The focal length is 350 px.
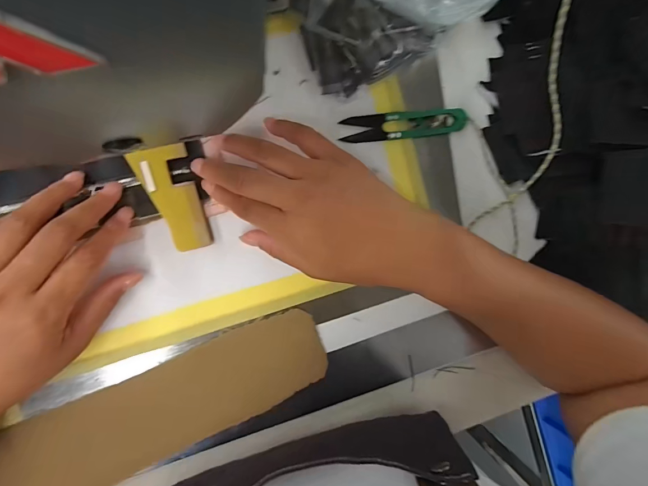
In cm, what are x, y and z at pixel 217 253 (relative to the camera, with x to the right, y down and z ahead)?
(-8.4, 0.8, 27.3)

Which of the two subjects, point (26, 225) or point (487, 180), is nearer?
point (26, 225)

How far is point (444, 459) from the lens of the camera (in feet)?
0.72

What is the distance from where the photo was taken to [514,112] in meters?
0.28

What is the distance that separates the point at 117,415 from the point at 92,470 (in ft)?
0.15

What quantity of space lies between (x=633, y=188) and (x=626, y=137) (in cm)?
3.7

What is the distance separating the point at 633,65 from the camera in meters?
0.25

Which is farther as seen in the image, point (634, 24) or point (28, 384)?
point (634, 24)

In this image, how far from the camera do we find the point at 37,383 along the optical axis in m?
0.23

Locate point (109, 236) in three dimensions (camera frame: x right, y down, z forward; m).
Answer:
(-0.143, -0.005, 0.229)

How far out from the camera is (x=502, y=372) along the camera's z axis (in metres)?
0.33

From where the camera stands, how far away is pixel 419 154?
0.970 feet

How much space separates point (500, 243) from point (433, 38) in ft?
0.60

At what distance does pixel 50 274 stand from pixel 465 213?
0.30 metres

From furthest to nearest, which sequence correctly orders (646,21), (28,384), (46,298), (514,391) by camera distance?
(514,391) > (646,21) > (28,384) > (46,298)

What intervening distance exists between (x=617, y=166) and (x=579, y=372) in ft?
0.53

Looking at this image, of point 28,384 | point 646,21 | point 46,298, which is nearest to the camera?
point 46,298

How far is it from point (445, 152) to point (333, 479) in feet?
0.84

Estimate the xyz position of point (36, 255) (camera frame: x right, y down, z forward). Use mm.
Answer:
(-168, 7, 201)

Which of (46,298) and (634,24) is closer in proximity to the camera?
(46,298)

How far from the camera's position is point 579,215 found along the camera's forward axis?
28.8 cm

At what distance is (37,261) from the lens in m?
0.20

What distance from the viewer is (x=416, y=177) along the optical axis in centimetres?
29.2
